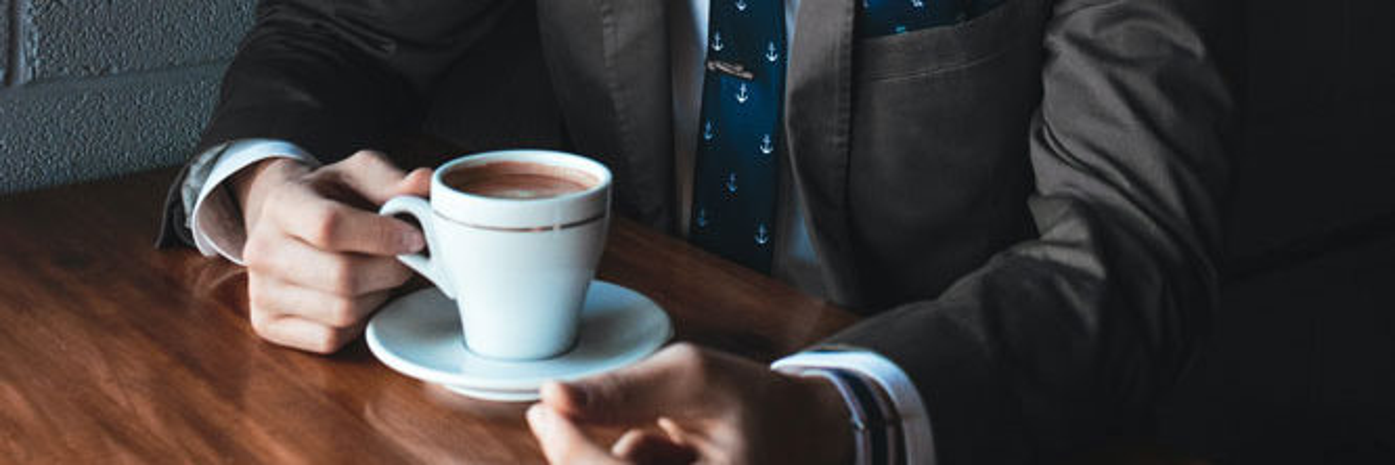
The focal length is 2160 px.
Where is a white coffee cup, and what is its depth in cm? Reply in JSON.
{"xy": [512, 248], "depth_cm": 99.1}
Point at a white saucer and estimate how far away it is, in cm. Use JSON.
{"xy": [476, 375], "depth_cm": 100.7}
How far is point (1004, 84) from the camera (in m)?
1.27
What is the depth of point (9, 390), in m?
1.01
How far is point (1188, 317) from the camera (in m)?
1.11
